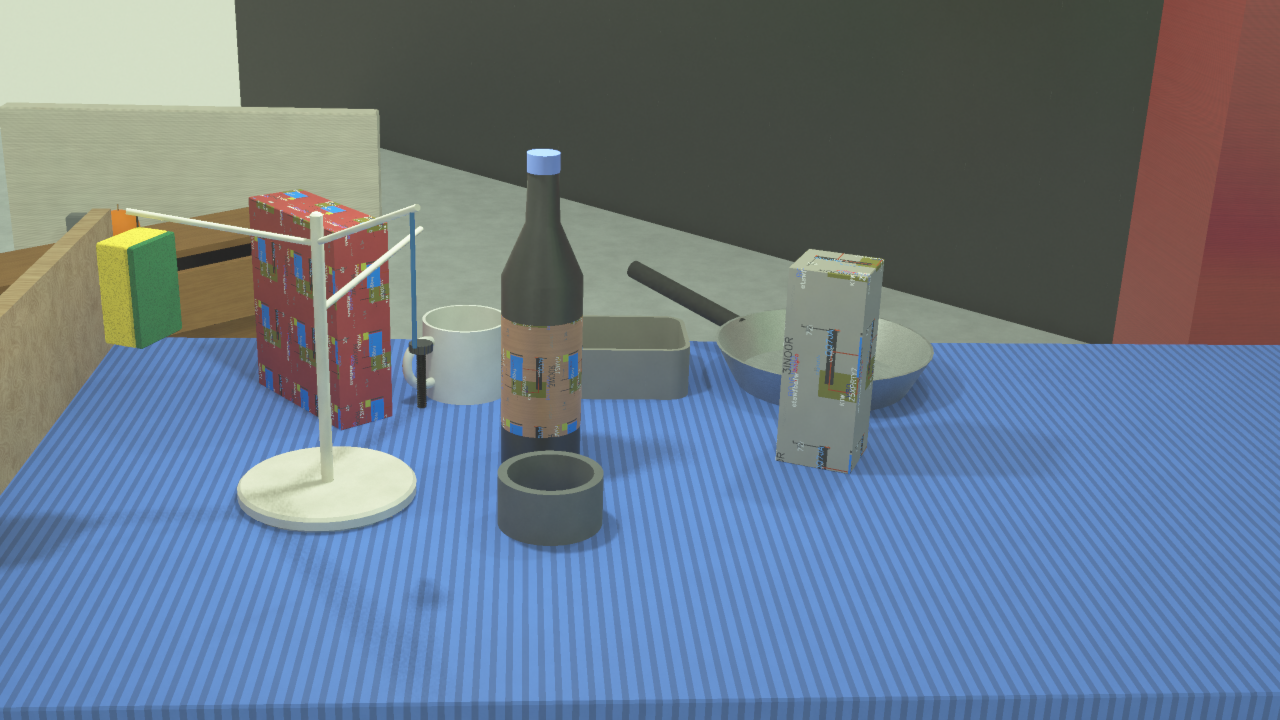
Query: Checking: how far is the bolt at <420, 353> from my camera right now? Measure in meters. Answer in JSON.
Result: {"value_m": 1.19}
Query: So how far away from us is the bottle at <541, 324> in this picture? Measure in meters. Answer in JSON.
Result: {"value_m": 1.36}
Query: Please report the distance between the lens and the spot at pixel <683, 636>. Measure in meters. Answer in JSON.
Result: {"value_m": 1.15}
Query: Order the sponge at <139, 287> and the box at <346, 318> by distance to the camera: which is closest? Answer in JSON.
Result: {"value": "sponge"}
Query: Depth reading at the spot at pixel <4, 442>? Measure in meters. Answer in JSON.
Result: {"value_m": 1.35}
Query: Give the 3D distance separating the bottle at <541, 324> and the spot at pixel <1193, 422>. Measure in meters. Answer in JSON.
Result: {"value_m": 0.72}
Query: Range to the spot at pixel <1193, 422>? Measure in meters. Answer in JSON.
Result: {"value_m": 1.59}
